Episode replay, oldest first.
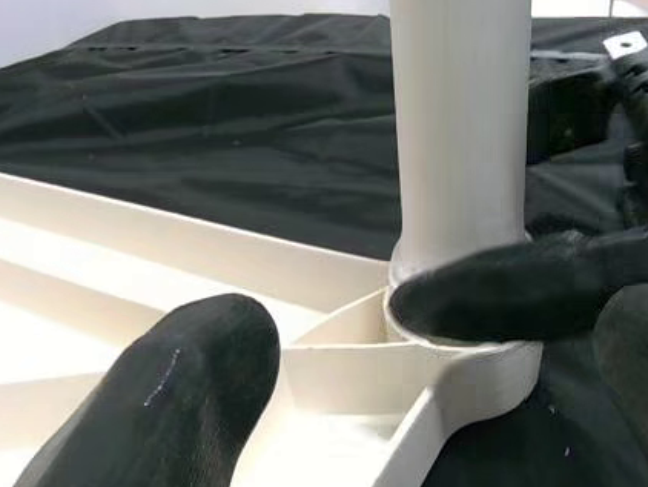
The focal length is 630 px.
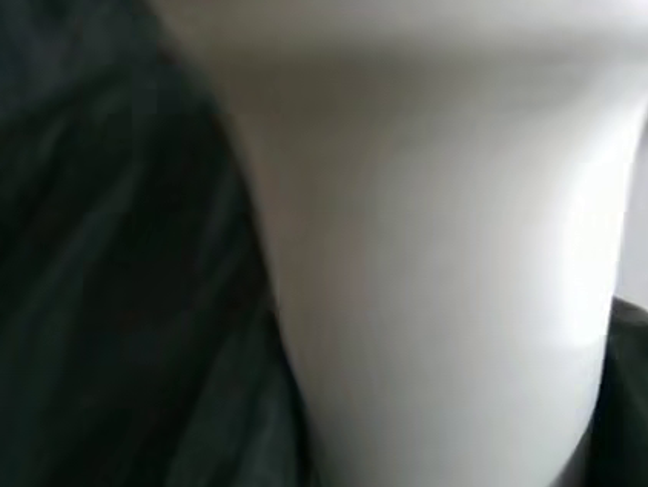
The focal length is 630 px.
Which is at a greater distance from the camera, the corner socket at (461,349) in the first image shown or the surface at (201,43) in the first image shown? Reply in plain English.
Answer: I'd go with the surface at (201,43) in the first image shown.
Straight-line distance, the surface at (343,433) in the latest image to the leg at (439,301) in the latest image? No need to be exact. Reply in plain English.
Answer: Estimated: 0.02 m.
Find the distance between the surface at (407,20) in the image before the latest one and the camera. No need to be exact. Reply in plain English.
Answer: Estimated at 0.16 m.
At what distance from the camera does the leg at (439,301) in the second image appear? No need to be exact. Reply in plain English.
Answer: The leg at (439,301) in the second image sits about 0.05 m away.
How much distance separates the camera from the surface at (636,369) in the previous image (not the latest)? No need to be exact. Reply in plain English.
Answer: Its depth is about 0.08 m.
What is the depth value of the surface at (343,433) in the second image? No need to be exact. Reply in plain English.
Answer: About 0.06 m from the camera.
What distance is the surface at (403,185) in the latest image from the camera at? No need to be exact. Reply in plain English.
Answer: Approximately 0.05 m.
